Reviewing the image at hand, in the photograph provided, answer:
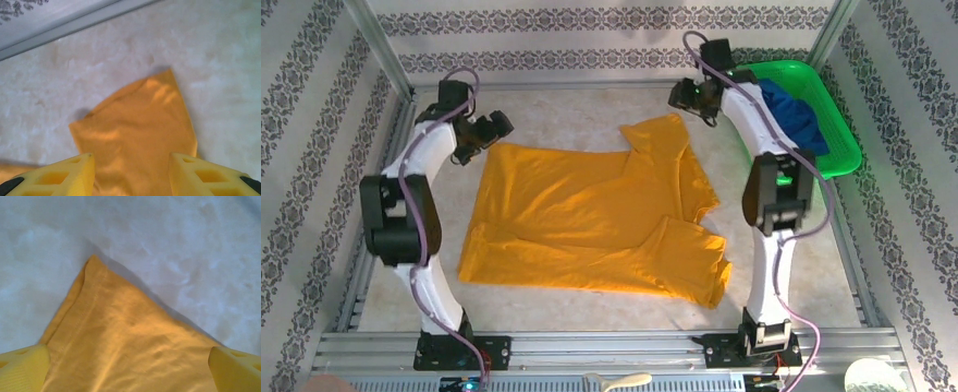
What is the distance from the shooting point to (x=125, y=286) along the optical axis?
175 mm

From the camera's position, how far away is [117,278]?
0.173 metres

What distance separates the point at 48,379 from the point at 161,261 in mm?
191

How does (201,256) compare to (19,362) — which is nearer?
(19,362)

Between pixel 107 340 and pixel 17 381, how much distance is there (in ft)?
0.409

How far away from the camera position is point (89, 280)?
167mm

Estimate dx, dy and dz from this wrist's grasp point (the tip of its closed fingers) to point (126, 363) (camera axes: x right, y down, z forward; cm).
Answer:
(-0.3, 5.3, 11.0)

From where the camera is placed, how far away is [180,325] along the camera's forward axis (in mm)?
223

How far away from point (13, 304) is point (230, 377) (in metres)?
0.182

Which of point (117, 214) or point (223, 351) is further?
point (117, 214)

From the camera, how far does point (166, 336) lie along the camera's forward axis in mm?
222

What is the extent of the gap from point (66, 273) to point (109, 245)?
0.195 feet

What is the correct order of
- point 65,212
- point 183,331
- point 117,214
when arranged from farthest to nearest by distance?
1. point 183,331
2. point 117,214
3. point 65,212

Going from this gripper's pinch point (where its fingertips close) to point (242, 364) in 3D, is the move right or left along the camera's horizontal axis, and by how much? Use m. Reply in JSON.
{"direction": "right", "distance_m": 0.049}

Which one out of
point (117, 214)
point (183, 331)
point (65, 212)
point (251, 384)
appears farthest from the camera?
point (183, 331)

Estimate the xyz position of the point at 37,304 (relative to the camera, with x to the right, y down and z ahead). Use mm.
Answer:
(-92, 9, 163)

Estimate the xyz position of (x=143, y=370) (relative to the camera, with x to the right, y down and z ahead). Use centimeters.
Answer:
(2.1, 10.0, 21.3)

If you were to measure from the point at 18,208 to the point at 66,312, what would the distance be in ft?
0.362

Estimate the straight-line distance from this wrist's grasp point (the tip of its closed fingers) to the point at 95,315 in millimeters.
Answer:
96

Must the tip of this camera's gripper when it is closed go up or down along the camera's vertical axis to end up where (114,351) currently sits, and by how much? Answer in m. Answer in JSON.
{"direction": "down", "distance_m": 0.034}

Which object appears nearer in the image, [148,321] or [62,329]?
[62,329]

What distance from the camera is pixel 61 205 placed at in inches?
6.52

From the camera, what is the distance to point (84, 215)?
0.175 metres

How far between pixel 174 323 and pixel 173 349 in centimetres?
4.3

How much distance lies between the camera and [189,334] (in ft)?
0.784

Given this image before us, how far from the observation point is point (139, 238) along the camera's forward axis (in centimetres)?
20.1

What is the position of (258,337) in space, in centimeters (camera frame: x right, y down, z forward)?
(25.5, 8.3, 31.0)
